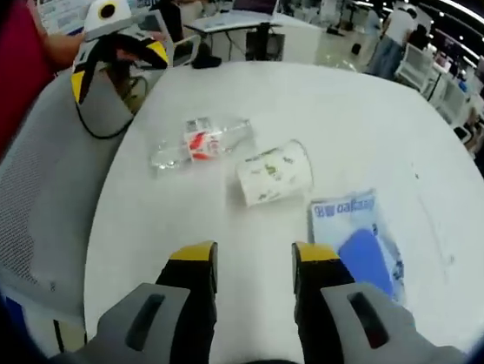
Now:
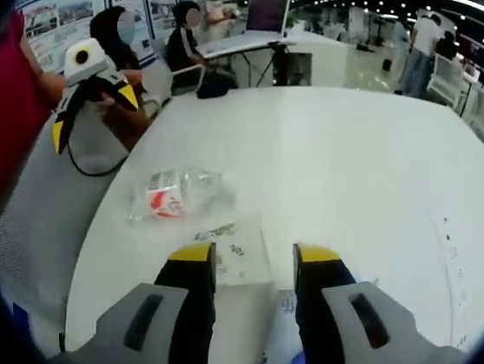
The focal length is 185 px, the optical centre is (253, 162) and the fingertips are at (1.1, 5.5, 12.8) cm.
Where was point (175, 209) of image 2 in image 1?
[211, 149]
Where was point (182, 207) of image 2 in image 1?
[218, 147]
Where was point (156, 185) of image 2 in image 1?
[195, 128]
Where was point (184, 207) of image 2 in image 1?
[219, 147]
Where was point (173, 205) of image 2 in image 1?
[211, 145]
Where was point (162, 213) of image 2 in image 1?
[197, 155]
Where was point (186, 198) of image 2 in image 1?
[223, 137]
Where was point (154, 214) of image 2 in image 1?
[189, 156]
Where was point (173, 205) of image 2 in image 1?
[211, 144]
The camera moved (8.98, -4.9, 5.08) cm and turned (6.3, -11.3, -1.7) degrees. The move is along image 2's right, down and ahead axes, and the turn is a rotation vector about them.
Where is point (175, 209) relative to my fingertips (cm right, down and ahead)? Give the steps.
In image 1: (211, 149)
Lens distortion: too large to triangulate
Estimated depth ≈ 20.9 cm
Right of the camera ≈ -9.7 cm
Down from the camera ≈ 5.8 cm
From the fingertips = (right, down, depth) − fingertips = (-9.7, 5.8, 20.9) − (1.1, 5.5, 12.8) = (-10.8, 0.3, 8.1) cm
Between the fingers? no
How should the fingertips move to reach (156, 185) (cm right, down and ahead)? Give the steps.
In image 1: (195, 128)
Lens distortion: too large to triangulate
Estimated depth ≈ 20.8 cm
Right of the camera ≈ -12.1 cm
Down from the camera ≈ 2.8 cm
From the fingertips = (right, down, depth) − fingertips = (-12.1, 2.8, 20.8) − (1.1, 5.5, 12.8) = (-13.2, -2.7, 8.0) cm
Between the fingers? no
